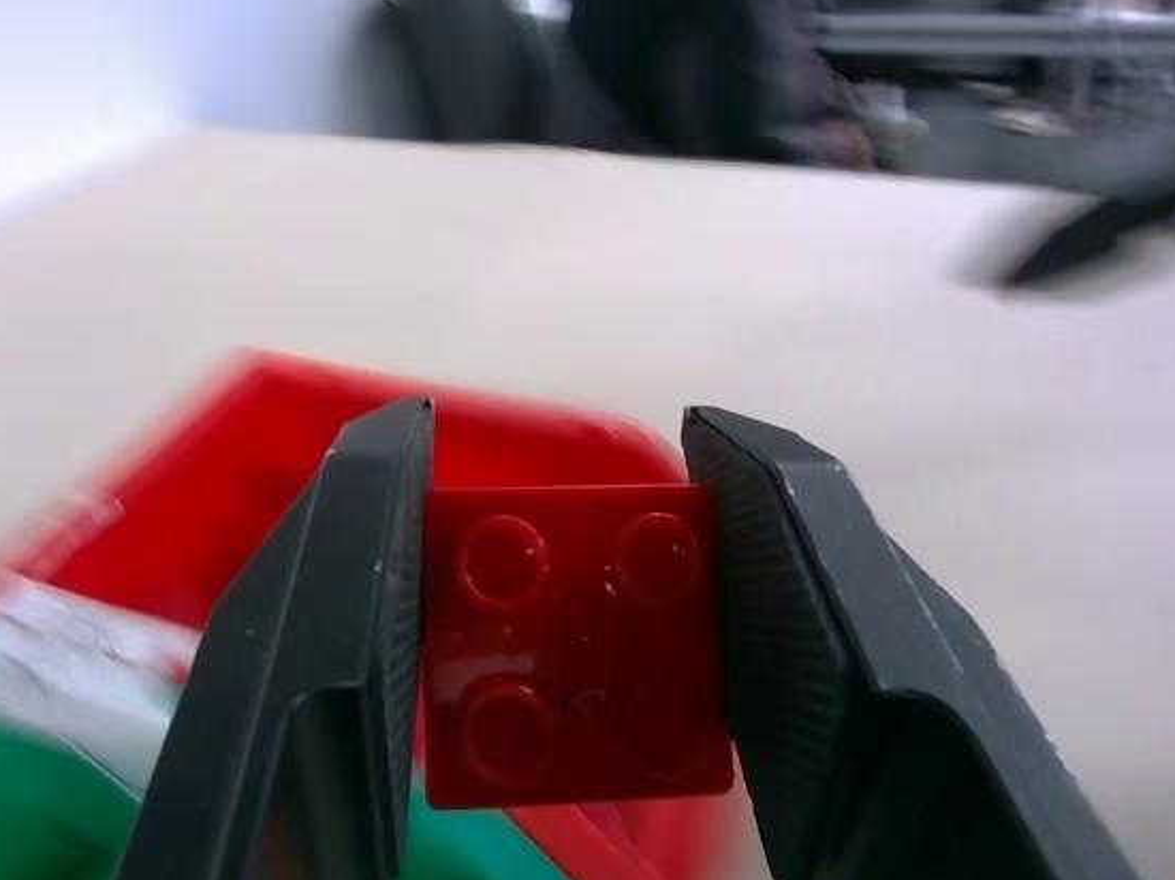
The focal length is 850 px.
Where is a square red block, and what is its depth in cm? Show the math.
Position in the image: (577, 643)
Endpoints: (576, 804), (579, 488)
Size in pixels = √((579 − 576)² + (804 − 488)²) = 316 px
Real size ≈ 3.2 cm
Depth = focal length × real size ÷ size in pixels = 850 × 3.2 ÷ 316 = 8.6 cm
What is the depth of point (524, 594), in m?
0.086
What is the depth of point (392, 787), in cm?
6.7
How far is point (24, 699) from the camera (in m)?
0.187
